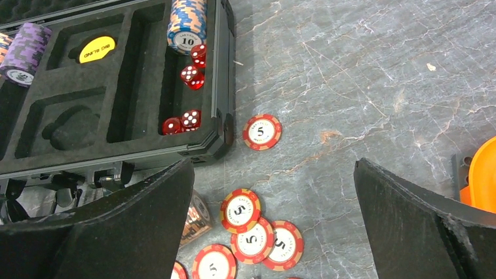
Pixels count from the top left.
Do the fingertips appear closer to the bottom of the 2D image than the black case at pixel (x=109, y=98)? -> Yes.
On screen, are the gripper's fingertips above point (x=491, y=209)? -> Yes.
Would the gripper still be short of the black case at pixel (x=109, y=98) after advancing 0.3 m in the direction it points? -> No.
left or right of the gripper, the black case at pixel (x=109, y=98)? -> Left.
